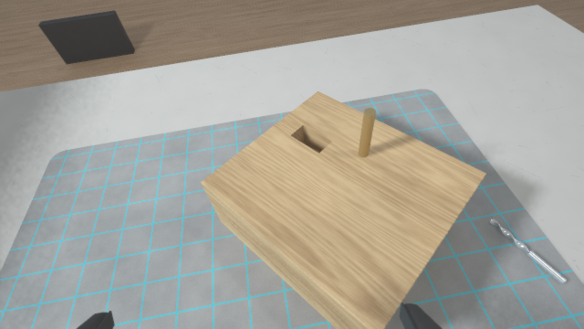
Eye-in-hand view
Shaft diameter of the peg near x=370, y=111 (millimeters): 9
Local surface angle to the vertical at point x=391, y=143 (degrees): 90
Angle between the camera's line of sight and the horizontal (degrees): 50
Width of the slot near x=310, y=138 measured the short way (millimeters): 18
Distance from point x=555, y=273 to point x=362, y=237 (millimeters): 169
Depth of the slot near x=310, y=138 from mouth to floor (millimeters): 23
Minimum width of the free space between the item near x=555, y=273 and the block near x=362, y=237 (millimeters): 26
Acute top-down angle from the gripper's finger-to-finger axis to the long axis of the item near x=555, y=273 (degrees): 61
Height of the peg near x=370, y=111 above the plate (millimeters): 46
